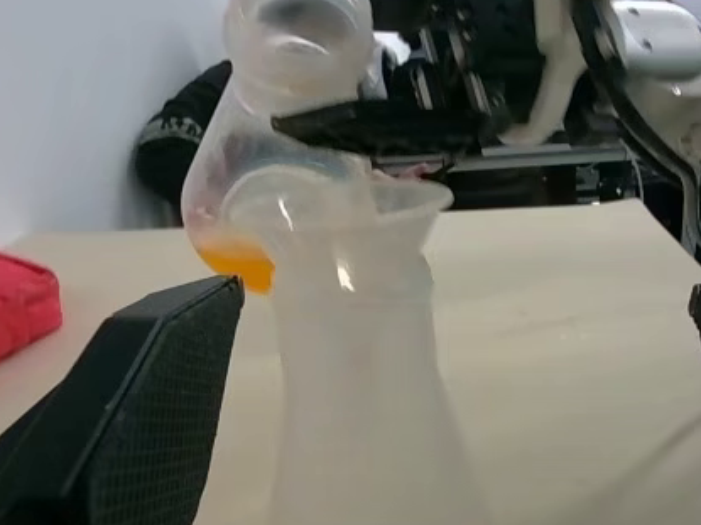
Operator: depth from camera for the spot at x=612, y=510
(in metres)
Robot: 0.264m.
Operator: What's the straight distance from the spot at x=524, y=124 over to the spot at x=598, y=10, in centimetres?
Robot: 5.6cm.
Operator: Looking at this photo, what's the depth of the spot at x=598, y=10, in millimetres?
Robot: 220mm.
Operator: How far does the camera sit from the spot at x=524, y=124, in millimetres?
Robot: 264mm.
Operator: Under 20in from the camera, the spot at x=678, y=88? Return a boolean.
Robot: True
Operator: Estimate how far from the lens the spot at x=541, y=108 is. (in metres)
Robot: 0.259m.
